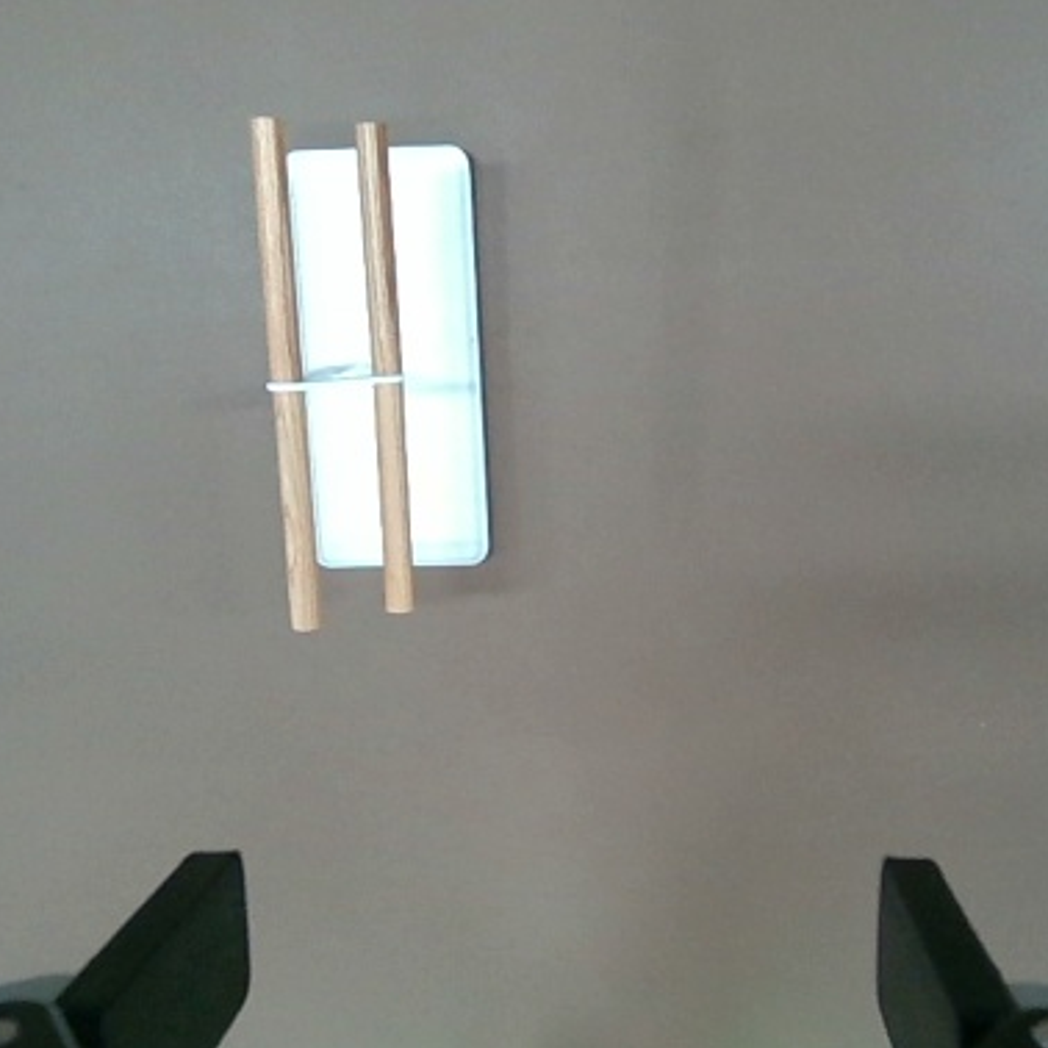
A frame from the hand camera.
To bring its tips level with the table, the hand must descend 48.5 centimeters.
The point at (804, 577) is 0.0 centimeters above the table.
